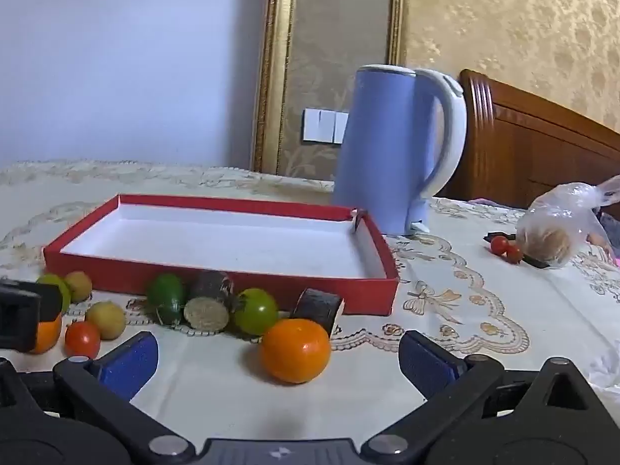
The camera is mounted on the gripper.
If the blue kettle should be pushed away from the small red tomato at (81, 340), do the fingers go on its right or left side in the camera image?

left

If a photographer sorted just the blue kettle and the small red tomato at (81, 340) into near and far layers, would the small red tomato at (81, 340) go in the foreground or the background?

the foreground

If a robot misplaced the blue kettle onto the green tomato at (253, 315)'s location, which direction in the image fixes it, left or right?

right

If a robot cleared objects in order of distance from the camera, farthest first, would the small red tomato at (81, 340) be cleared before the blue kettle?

no

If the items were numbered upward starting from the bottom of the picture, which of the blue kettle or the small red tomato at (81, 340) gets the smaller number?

the small red tomato

